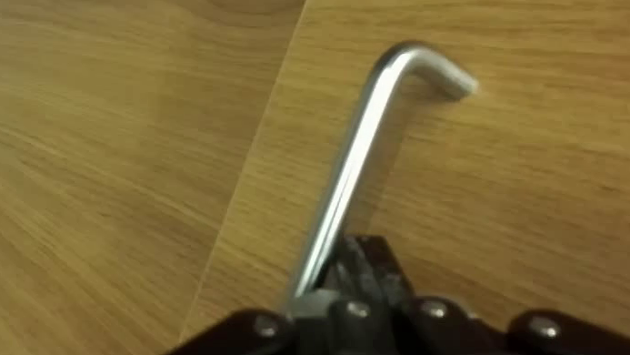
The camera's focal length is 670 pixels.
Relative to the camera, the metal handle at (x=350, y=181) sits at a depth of 17 cm.
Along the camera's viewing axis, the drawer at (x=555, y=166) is 17 cm out.
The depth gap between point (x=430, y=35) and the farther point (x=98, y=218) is 14 cm.
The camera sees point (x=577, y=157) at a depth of 17 cm.
